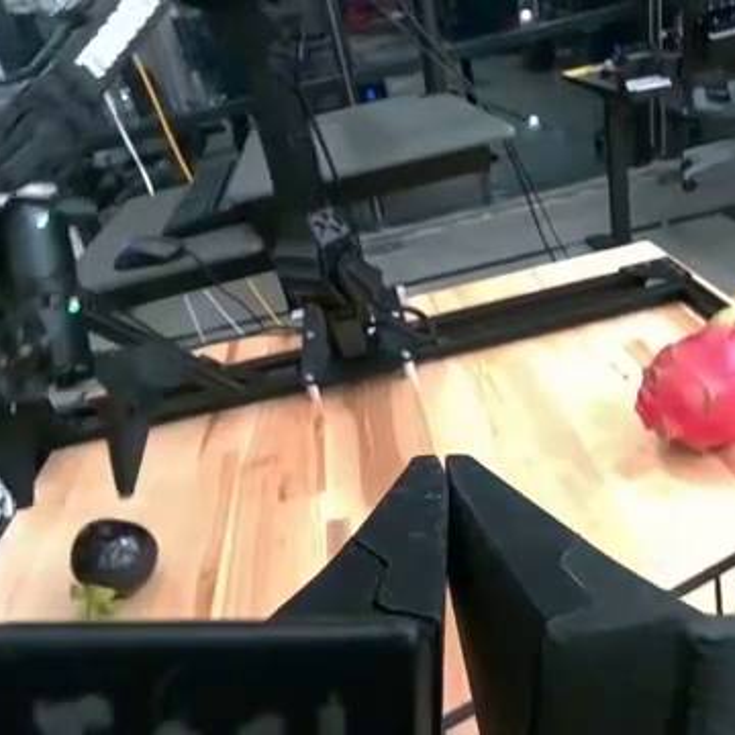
(1) Does the dark round fruit at <115, 548> stretch wider than 3 centimetres? Return a boolean.
Solution: true
(2) Work out how far the dragon fruit at <713, 390> is from the dark round fruit at <115, 548>. Give it in centimetres. No need to be exact. Just the number.
Solution: 45
